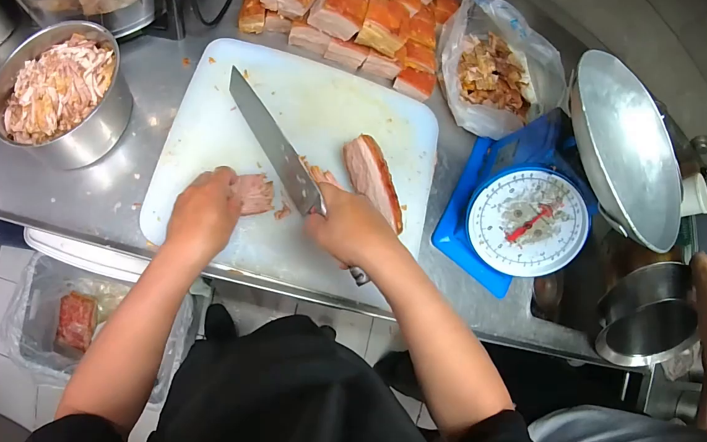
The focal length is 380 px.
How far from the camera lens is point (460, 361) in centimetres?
35.0

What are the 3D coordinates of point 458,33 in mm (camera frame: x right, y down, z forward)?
(206, -344, 625)

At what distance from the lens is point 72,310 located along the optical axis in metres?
1.06

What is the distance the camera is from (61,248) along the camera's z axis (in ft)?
2.64

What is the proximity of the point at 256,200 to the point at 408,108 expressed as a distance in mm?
303

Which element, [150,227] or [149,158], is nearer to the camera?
[150,227]

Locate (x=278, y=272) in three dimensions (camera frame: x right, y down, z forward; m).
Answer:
(-0.098, 0.068, 0.490)

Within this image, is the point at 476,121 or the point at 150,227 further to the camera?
the point at 476,121

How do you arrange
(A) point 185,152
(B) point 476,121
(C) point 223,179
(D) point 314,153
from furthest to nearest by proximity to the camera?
(B) point 476,121 → (D) point 314,153 → (A) point 185,152 → (C) point 223,179

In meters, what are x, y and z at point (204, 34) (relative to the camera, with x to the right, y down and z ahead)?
(-0.236, -0.329, 0.563)

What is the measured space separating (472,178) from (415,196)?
0.13 meters

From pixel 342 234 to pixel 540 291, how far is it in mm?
986

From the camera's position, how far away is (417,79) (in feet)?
2.04

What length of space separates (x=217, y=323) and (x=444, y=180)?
1031mm

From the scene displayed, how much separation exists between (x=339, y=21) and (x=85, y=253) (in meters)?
0.84

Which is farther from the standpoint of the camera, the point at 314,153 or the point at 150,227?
the point at 314,153

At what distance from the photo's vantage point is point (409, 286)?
0.37 m

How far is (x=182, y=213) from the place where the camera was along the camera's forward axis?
0.38m

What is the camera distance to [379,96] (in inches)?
23.58

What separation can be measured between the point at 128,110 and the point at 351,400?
1.596ft

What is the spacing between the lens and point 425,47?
2.124 ft

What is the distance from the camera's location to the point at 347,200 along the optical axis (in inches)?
16.09

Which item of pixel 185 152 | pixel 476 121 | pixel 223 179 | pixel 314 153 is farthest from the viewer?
pixel 476 121
